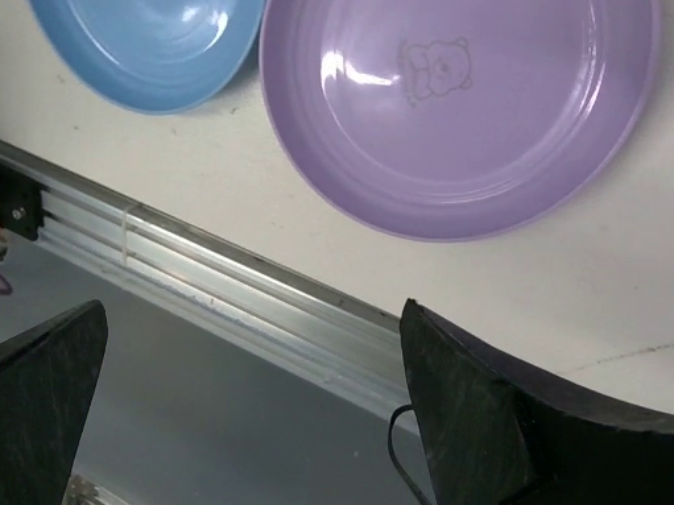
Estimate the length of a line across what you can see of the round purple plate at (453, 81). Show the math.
True size ≈ 19.8 cm
Edges: (264, 88), (649, 88)
Apparent size = 649 − 264 = 385 px
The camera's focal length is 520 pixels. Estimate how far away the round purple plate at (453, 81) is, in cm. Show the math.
Depth = focal length × true size / apparent size = 520 × 19.8 / 385 = 26.7 cm
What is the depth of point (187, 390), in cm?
54.8
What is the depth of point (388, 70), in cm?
30.5
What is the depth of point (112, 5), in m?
0.367
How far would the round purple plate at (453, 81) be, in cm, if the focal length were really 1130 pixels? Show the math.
Depth = focal length × true size / apparent size = 1130 × 19.8 / 385 = 58.1 cm
